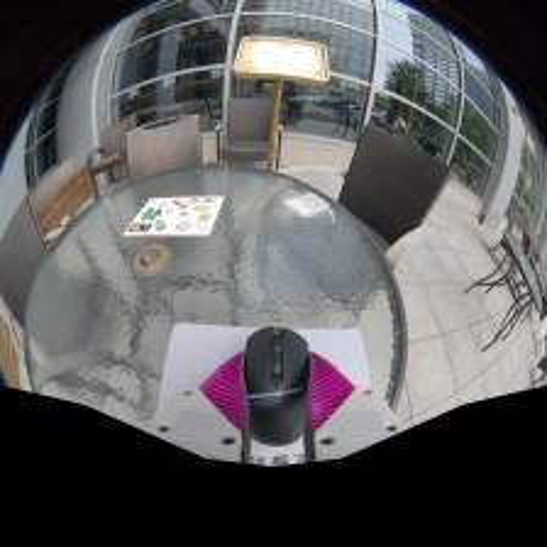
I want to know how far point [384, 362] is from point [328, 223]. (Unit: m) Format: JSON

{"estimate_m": 0.31}

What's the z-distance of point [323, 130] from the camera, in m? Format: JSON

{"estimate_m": 2.34}

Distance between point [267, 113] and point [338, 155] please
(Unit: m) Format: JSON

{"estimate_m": 1.11}

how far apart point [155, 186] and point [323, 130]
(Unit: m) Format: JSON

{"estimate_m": 2.64}

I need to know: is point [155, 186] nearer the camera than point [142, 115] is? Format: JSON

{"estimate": true}

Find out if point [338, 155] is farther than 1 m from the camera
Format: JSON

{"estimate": true}

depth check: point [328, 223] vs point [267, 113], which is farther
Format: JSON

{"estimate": "point [267, 113]"}

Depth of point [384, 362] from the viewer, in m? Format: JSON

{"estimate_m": 0.25}

